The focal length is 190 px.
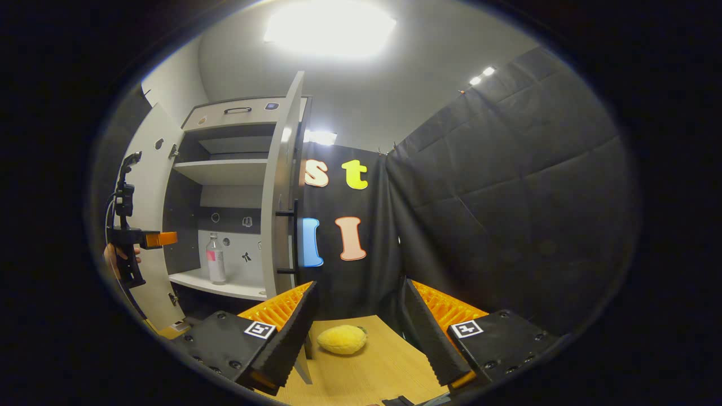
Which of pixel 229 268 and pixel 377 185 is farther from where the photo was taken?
pixel 377 185

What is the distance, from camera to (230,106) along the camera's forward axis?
0.459 metres

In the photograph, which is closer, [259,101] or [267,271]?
[267,271]

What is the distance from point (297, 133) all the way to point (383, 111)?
1.761m

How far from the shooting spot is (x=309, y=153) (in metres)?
1.185

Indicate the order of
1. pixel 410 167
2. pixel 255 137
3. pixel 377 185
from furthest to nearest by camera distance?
1. pixel 377 185
2. pixel 410 167
3. pixel 255 137

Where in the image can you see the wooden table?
(372,372)

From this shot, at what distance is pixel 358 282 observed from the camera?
1029 mm

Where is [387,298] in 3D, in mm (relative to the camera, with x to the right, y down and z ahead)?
(175, 682, 1034)

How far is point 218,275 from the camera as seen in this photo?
1.386 feet

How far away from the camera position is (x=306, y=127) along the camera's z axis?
20.57 inches

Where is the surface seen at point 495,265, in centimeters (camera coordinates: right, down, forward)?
(53.6, 26.7, 53.7)

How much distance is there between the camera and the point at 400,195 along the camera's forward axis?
1.222 meters

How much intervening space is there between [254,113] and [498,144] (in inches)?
38.22

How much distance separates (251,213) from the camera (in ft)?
2.252

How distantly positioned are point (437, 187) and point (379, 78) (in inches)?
61.12

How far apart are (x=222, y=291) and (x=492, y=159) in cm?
111.5

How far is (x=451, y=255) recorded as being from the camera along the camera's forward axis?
2.501 feet
